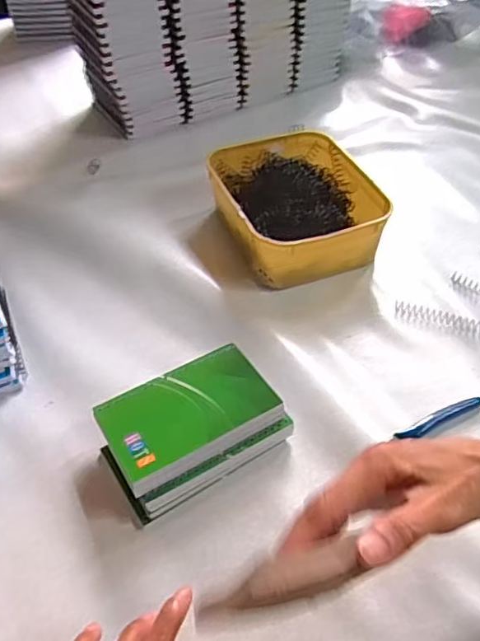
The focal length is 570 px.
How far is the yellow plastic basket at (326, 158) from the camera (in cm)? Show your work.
Edges: (227, 230), (381, 190)
Real span ≈ 18.0 cm
Span in pixels = √((381 - 227)² + (230 - 190)²) = 159 px
Depth = focal length × real span / span in pixels = 570 × 18.0 / 159 = 64.5 cm
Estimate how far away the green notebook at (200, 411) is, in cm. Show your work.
Edges: (112, 455), (261, 374)
Real span ≈ 13.4 cm
Span in pixels = √((261 - 112)² + (455 - 374)²) = 170 px
Depth = focal length × real span / span in pixels = 570 × 13.4 / 170 = 44.9 cm
